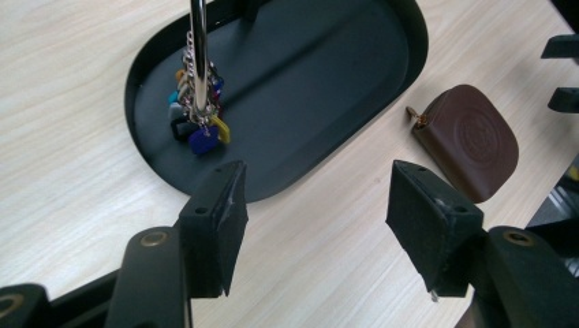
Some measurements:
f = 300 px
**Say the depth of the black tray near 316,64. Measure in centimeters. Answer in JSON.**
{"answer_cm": 28.2}

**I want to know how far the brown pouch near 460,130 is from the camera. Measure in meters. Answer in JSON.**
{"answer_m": 0.280}

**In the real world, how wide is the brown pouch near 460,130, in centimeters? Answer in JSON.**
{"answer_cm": 10.5}

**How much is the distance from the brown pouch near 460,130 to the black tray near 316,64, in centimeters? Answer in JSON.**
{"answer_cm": 15.1}

